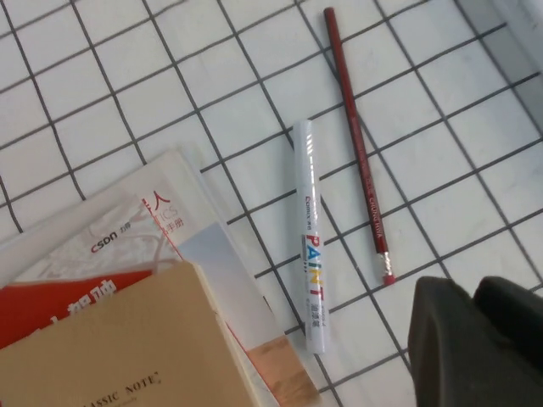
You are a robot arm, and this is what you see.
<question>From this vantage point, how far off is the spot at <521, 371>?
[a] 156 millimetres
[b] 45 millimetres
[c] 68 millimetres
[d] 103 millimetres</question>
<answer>c</answer>
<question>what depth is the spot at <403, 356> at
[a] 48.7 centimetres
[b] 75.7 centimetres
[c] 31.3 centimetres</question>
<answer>c</answer>
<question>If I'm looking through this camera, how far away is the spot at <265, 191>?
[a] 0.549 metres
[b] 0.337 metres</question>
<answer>b</answer>
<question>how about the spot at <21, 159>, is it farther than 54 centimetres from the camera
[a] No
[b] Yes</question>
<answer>a</answer>
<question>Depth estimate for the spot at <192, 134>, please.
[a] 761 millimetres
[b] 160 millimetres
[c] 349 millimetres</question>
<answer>c</answer>
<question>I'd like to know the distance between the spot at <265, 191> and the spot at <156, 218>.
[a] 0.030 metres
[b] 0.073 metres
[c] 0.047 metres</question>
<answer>b</answer>
